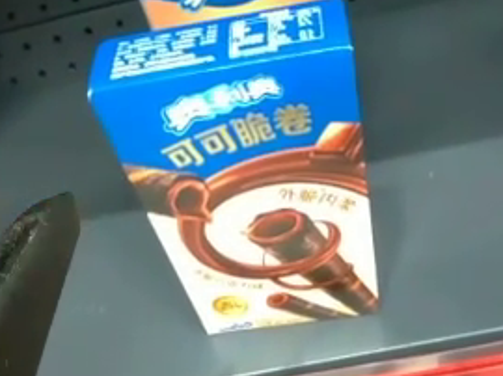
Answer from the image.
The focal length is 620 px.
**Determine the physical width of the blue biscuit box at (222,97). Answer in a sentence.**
The true width of the blue biscuit box at (222,97) is 8.2 centimeters.

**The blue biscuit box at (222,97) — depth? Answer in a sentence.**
The blue biscuit box at (222,97) sits 19.9 centimeters from the camera.

